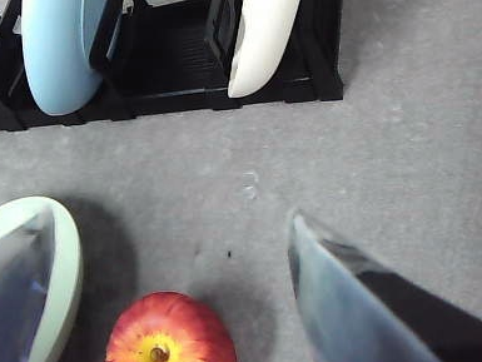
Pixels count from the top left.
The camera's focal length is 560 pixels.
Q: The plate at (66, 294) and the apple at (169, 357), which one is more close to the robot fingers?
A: The apple
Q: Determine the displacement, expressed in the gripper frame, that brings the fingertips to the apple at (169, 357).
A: 0.1 centimetres left, then 16.0 centimetres down, then 12.3 centimetres forward
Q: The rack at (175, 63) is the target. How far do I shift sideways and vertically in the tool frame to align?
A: 0.4 centimetres right, then 6.2 centimetres down
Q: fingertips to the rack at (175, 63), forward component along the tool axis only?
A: ~36.3 centimetres
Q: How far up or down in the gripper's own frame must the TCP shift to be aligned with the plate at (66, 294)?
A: 19.3 centimetres down
